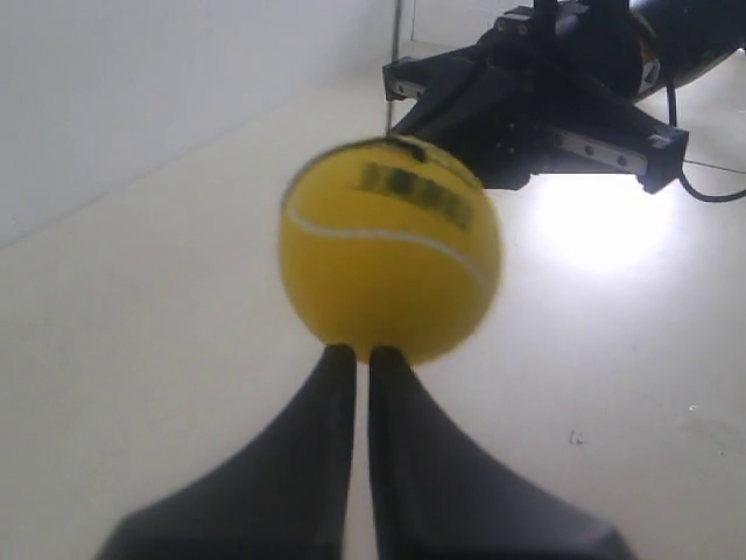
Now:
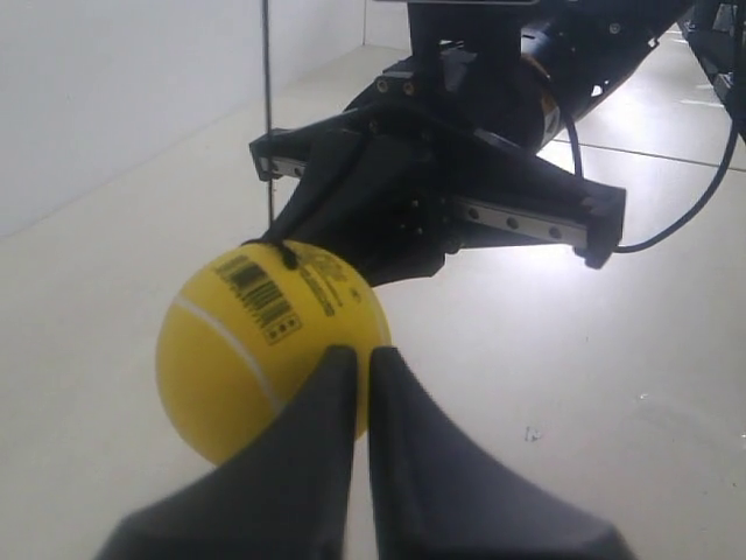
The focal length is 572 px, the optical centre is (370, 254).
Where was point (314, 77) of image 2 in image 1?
[361, 71]
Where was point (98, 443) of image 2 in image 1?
[150, 416]
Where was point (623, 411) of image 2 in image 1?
[671, 420]
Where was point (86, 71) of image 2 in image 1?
[147, 56]
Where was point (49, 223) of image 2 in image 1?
[105, 202]
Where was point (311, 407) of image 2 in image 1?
on the gripper
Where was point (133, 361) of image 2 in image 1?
[184, 339]
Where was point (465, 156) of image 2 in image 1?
moved
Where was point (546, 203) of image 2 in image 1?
moved
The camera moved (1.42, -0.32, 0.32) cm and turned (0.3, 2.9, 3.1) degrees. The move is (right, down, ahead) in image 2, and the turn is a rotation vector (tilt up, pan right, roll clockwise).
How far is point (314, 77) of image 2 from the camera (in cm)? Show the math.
In image 1: (361, 71)
Lens distortion: small
Corrected for the turn = (361, 71) rotated by (-0.3, -2.9, -3.1) degrees = (322, 75)
Disparity in x = 322 - 314 = 8 px, too small to triangulate
Depth ≈ 98.9 cm
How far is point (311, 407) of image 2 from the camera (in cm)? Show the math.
In image 1: it moves with the camera, so can't triangulate
Depth ≈ 8.8 cm
